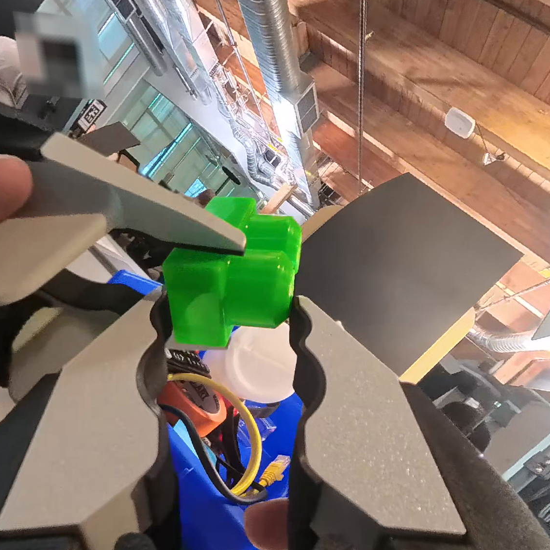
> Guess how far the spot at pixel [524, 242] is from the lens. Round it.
4.4 meters from the camera.
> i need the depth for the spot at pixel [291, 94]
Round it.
Close to 4.5 meters.
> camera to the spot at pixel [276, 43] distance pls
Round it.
It's about 3.9 meters away.
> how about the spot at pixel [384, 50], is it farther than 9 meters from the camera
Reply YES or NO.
NO.
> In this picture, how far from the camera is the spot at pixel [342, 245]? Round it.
It's about 0.8 meters away.
